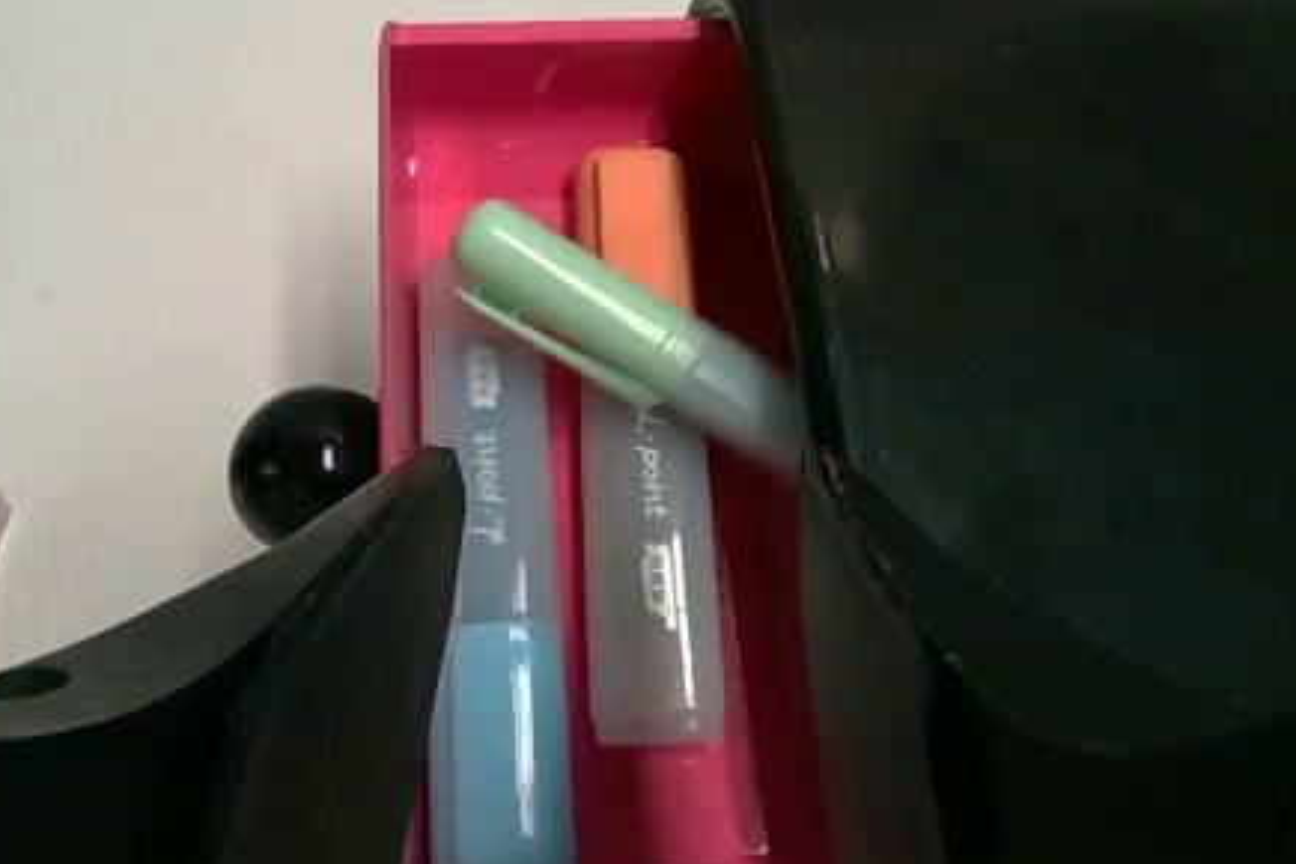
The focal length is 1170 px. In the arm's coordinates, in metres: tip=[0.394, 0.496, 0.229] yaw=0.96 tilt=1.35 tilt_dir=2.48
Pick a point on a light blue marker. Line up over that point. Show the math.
Light blue marker: at (493, 659)
Going straight down, the gripper lands at: (571, 593)
Gap right in the image ≈ -0.012 m
Gap up in the image ≈ -0.014 m
Image right, in the arm's axes = (cos(yaw), sin(yaw)) = (cos(0.96), sin(0.96)) = (0.574, 0.819)
Image up, in the arm's axes = (-sin(yaw), cos(yaw)) = (-0.819, 0.574)
Move = gap right × image right + gap up × image up = -0.012 × (0.574, 0.819) + (-0.014) × (-0.819, 0.574) = (0.005, -0.018) m
Goal = tip + move = (0.394, 0.496) + (0.005, -0.018) = (0.399, 0.478) m
Length of the move = √(0.005² + (-0.018)²) = 0.019 m
Lined up already (within 0.02 m)? 0.019 < 0.02, so yes
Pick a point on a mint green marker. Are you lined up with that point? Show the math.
Mint green marker: at (603, 323)
Going straight down, the gripper lands at: (571, 593)
Gap right in the image ≈ 0.000 m
Gap up in the image ≈ 0.039 m
Image right, in the arm's axes = (cos(yaw), sin(yaw)) = (cos(0.96), sin(0.96)) = (0.574, 0.819)
Image up, in the arm's axes = (-sin(yaw), cos(yaw)) = (-0.819, 0.574)
Move = gap right × image right + gap up × image up = 0.000 × (0.574, 0.819) + 0.039 × (-0.819, 0.574) = (-0.032, 0.022) m
Goal = tip + move = (0.394, 0.496) + (-0.032, 0.022) = (0.362, 0.518) m
Length of the move = √((-0.032)² + 0.022²) = 0.039 m
Lined up (within 0.02 m)? 0.039 ≥ 0.02, so no
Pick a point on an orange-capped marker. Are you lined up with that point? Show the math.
Orange-capped marker: at (650, 513)
Going straight down, the gripper lands at: (571, 593)
Gap right in the image ≈ 0.013 m
Gap up in the image ≈ 0.014 m
Image right, in the arm's axes = (cos(yaw), sin(yaw)) = (cos(0.96), sin(0.96)) = (0.574, 0.819)
Image up, in the arm's axes = (-sin(yaw), cos(yaw)) = (-0.819, 0.574)
Move = gap right × image right + gap up × image up = 0.013 × (0.574, 0.819) + 0.014 × (-0.819, 0.574) = (-0.004, 0.019) m
Goal = tip + move = (0.394, 0.496) + (-0.004, 0.019) = (0.390, 0.515) m
Length of the move = √((-0.004)² + 0.019²) = 0.019 m
Lined up (within 0.02 m)? 0.019 < 0.02, so yes
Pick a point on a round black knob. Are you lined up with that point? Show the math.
Round black knob: at (305, 460)
Going straight down, the gripper lands at: (571, 593)
Gap right in the image ≈ -0.045 m
Gap up in the image ≈ 0.016 m
Image right, in the arm's axes = (cos(yaw), sin(yaw)) = (cos(0.96), sin(0.96)) = (0.574, 0.819)
Image up, in the arm's axes = (-sin(yaw), cos(yaw)) = (-0.819, 0.574)
Move = gap right × image right + gap up × image up = -0.045 × (0.574, 0.819) + 0.016 × (-0.819, 0.574) = (-0.039, -0.028) m
Goal = tip + move = (0.394, 0.496) + (-0.039, -0.028) = (0.355, 0.468) m
Length of the move = √((-0.039)² + (-0.028)²) = 0.048 m
Lined up (within 0.02 m)? 0.048 ≥ 0.02, so no
